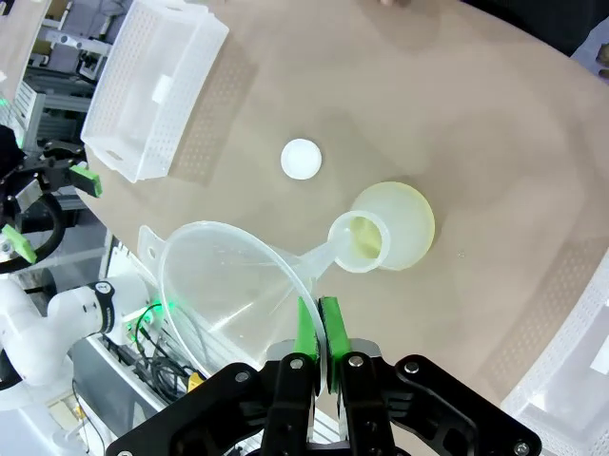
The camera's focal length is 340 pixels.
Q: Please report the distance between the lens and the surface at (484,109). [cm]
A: About 35.1 cm.
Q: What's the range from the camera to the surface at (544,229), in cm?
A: About 33.6 cm.
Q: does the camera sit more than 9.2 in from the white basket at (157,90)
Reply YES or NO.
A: YES.
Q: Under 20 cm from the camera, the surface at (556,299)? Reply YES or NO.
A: NO.
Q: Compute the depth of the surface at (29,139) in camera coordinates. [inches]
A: About 43.7 in.
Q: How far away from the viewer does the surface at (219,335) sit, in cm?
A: About 18.2 cm.
